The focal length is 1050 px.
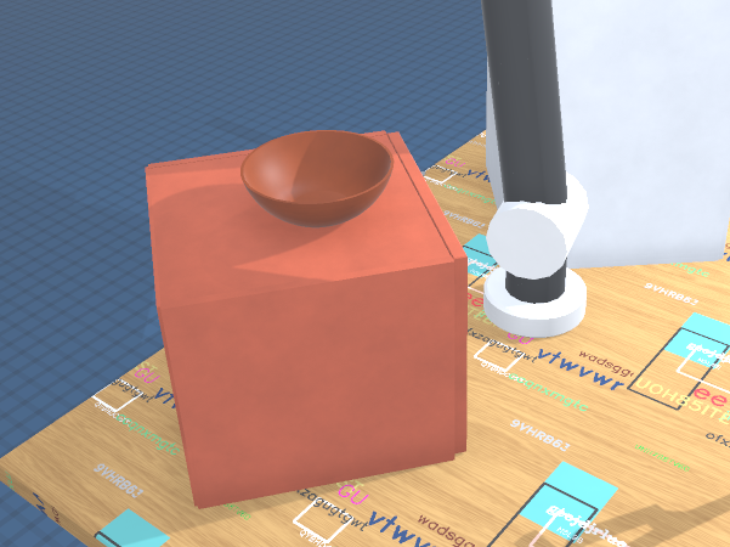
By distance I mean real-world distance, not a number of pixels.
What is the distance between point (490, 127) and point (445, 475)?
634mm

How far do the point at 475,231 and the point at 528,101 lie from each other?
0.369 m

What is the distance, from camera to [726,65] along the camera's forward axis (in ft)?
4.018

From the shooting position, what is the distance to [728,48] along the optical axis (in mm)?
1213

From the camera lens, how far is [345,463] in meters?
1.073

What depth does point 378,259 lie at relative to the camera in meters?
0.973

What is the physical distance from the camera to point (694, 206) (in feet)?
4.374

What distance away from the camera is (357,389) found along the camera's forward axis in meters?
1.022

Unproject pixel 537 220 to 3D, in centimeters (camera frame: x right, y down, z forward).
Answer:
(19.5, -6.0, 118.0)

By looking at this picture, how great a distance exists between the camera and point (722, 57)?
1219 millimetres

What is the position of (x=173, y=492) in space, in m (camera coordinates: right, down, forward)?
(-0.198, 0.226, 1.085)

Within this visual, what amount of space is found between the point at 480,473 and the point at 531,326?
0.233 meters

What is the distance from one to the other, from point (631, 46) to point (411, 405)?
0.500 metres

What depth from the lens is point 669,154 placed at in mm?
1291

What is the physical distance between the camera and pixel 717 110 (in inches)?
49.51

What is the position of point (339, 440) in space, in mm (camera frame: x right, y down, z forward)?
(-26, 167, 1054)
